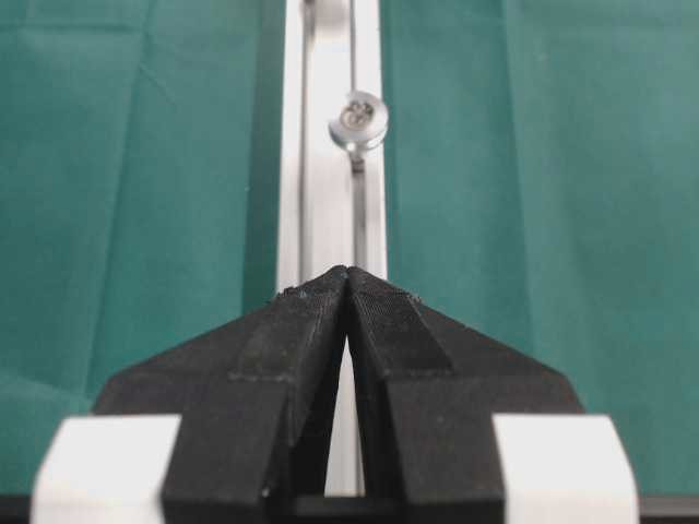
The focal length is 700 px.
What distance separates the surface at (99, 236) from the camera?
0.412 m
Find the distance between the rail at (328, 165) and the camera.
0.420 m
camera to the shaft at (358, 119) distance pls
0.379 m
